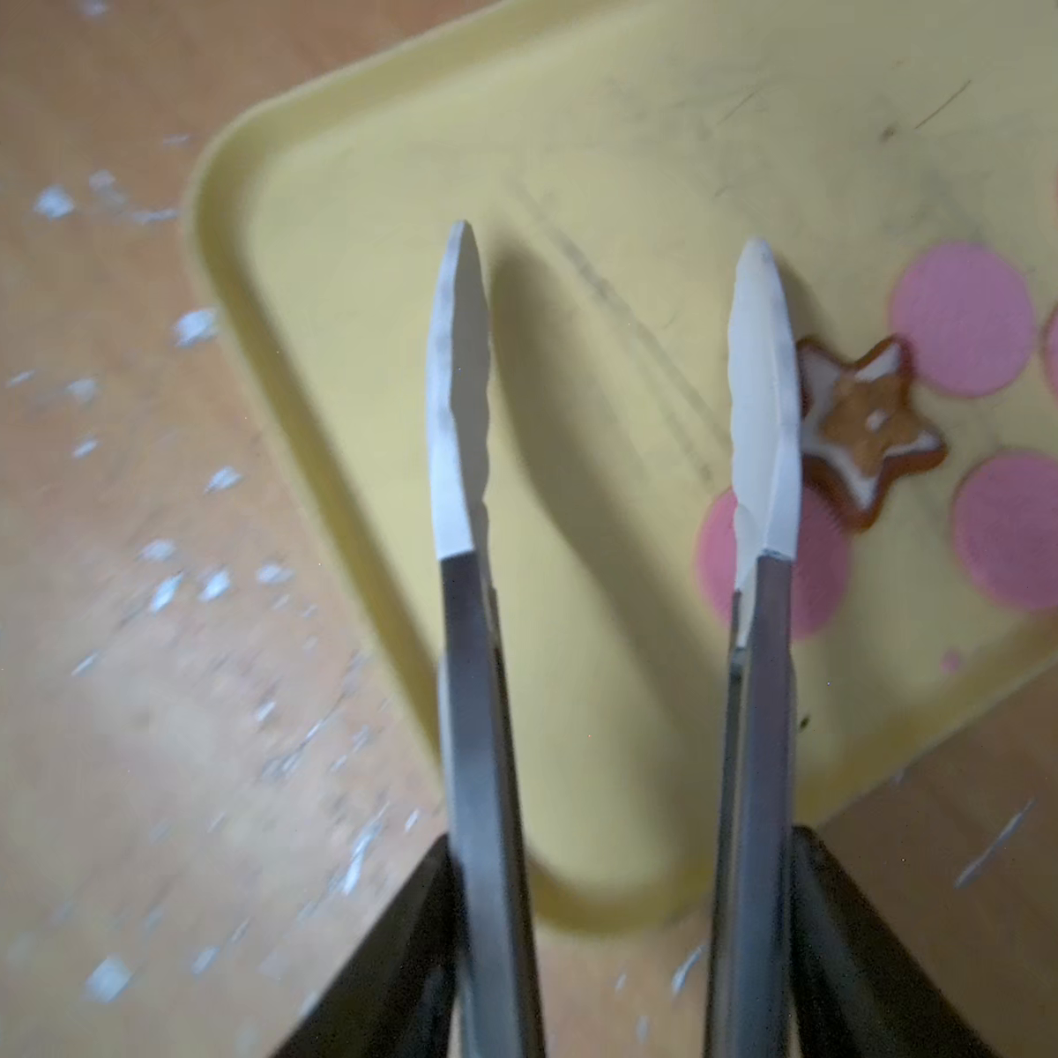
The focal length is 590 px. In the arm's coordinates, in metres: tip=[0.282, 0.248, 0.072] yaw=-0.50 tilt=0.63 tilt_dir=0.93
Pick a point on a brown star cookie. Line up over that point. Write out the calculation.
Brown star cookie: pixel (868, 443)
Where the gripper would land: (591, 771)
Error right in the image ≈ 0.070 m
Error up in the image ≈ 0.079 m
Image right, in the arm's axes = (cos(yaw), sin(yaw)) = (cos(-0.50), sin(-0.50)) = (0.878, -0.479)
Image up, in the arm's axes = (-sin(yaw), cos(yaw)) = (0.479, 0.878)
Move = error right × image right + error up × image up = 0.070 × (0.878, -0.479) + 0.079 × (0.479, 0.878) = (0.099, 0.036) m
Target = tip + move = (0.282, 0.248) + (0.099, 0.036) = (0.381, 0.284) m
Distance to move = √(0.099² + 0.036²) = 0.105 m
Lined up already (within 0.02 m)? 0.105 ≥ 0.02, so no
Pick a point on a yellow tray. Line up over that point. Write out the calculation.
Yellow tray: pixel (627, 134)
Where the gripper would land: (591, 771)
Error right in the image ≈ 0.009 m
Error up in the image ≈ 0.168 m
Image right, in the arm's axes = (cos(yaw), sin(yaw)) = (cos(-0.50), sin(-0.50)) = (0.878, -0.479)
Image up, in the arm's axes = (-sin(yaw), cos(yaw)) = (0.479, 0.878)
Move = error right × image right + error up × image up = 0.009 × (0.878, -0.479) + 0.168 × (0.479, 0.878) = (0.088, 0.143) m
Target = tip + move = (0.282, 0.248) + (0.088, 0.143) = (0.370, 0.391) m
Distance to move = √(0.088² + 0.143²) = 0.168 m
Lined up already (within 0.02 m)? 0.168 ≥ 0.02, so no
